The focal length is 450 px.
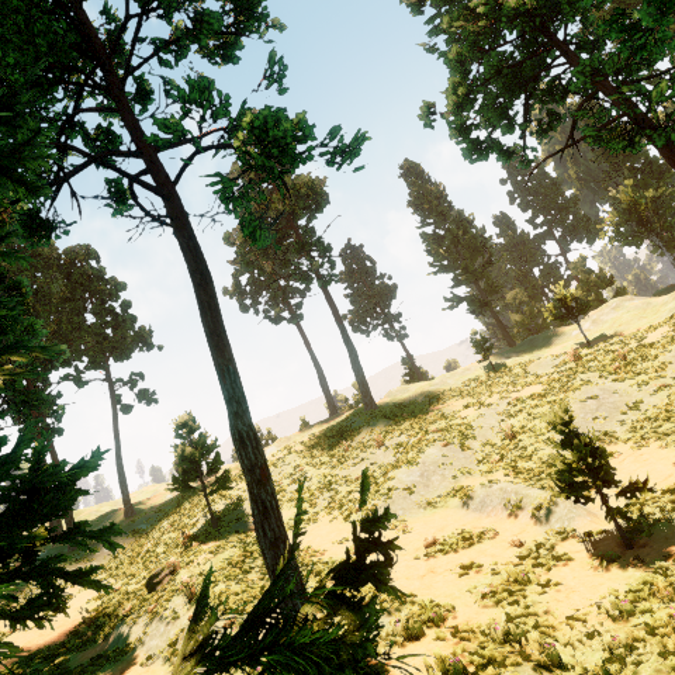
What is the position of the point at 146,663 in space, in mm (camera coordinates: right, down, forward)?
(-5599, 9344, 13504)

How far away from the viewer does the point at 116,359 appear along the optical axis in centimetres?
3561

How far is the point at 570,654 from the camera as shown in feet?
30.8

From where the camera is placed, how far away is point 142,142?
9.68m

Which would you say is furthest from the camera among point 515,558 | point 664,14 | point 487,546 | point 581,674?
point 487,546

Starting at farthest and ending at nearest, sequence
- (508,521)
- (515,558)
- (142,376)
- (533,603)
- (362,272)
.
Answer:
(362,272) → (142,376) → (508,521) → (515,558) → (533,603)

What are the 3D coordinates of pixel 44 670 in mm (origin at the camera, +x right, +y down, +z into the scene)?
(-10013, 11180, 15509)

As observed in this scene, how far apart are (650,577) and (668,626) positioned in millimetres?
1935

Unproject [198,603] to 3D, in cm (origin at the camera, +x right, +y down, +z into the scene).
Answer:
(-111, 207, 365)

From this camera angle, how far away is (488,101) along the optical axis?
17431 mm

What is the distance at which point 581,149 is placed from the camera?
76.2 meters

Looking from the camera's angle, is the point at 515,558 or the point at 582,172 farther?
the point at 582,172

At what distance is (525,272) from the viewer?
6508 centimetres

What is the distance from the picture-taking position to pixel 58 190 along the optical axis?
889 cm

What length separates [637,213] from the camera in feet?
163

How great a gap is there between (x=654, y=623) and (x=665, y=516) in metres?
4.51

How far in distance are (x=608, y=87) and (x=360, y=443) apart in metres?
22.0

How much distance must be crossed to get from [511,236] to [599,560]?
60.8m

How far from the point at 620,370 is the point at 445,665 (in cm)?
2006

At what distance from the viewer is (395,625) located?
1120cm

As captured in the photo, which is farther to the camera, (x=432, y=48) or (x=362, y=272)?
(x=362, y=272)

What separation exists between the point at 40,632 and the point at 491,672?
21134 millimetres

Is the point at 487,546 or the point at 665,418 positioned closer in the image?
the point at 487,546
